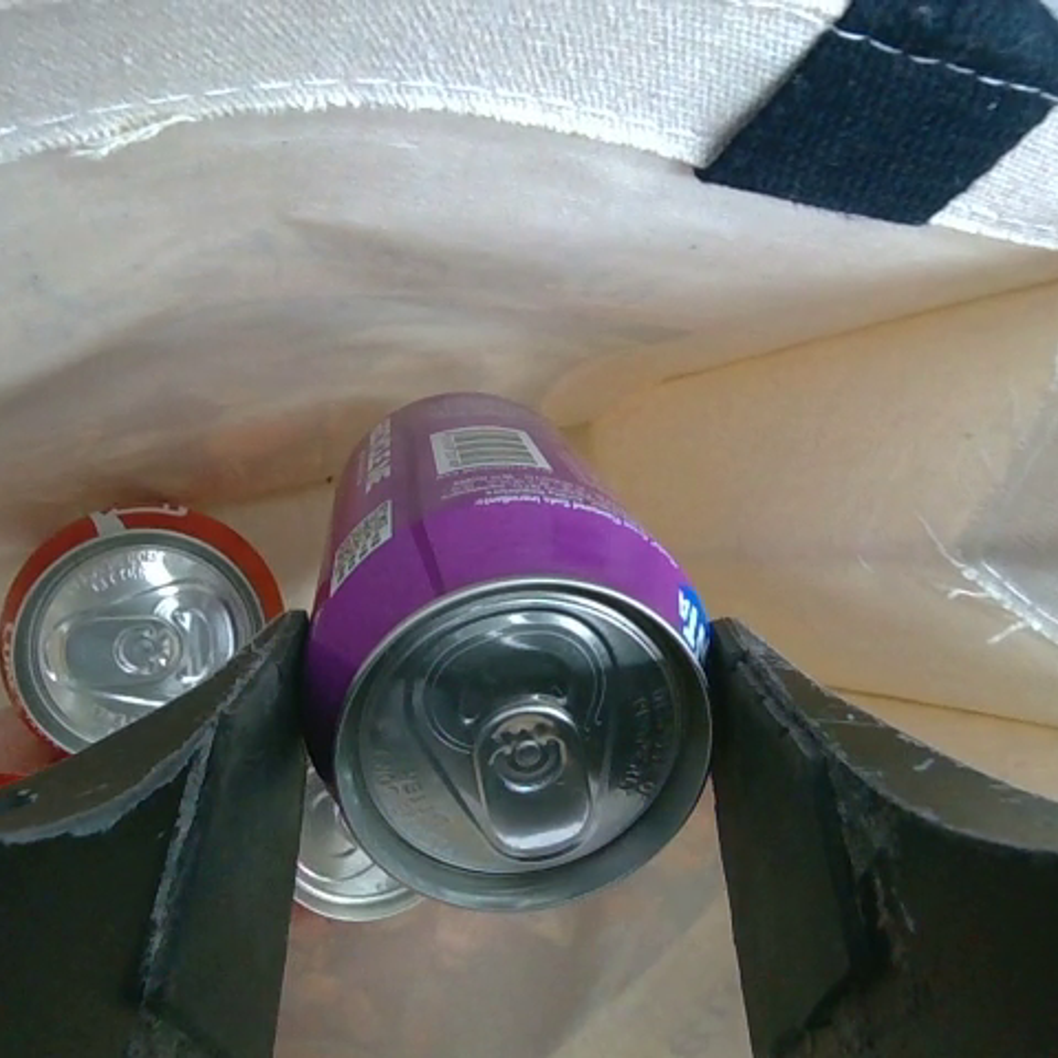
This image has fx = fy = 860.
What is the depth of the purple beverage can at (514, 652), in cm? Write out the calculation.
Real size ~ 5.6 cm
Opposite edges: (307, 652), (702, 652)
Size in the image = 702 - 307 = 395 px
Distance = focal length * real size / size in the image = 860 * 5.6 / 395 = 12.2 cm
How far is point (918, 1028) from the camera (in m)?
0.07
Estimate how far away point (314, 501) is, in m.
0.31
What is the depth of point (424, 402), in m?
0.18
